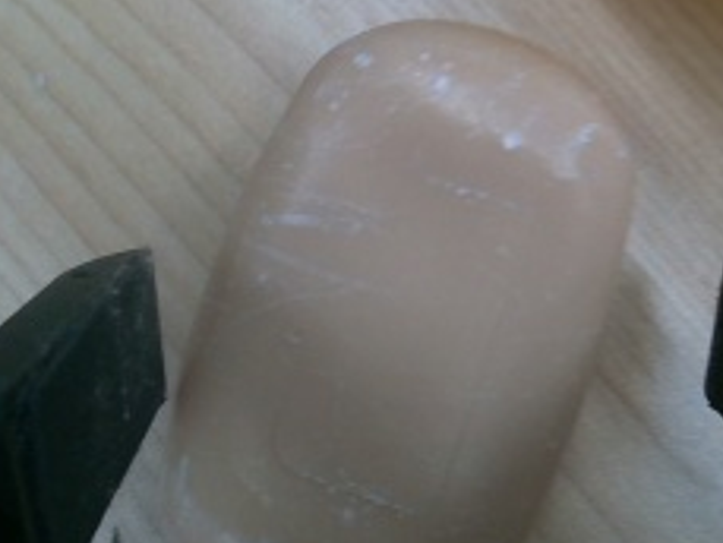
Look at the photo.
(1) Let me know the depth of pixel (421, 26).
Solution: 3.5 in
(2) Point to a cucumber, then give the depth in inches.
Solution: I don't see any cucumber in this image.
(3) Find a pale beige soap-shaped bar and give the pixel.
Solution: (408, 263)
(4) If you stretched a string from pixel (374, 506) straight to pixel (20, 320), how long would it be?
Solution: 2.1 in
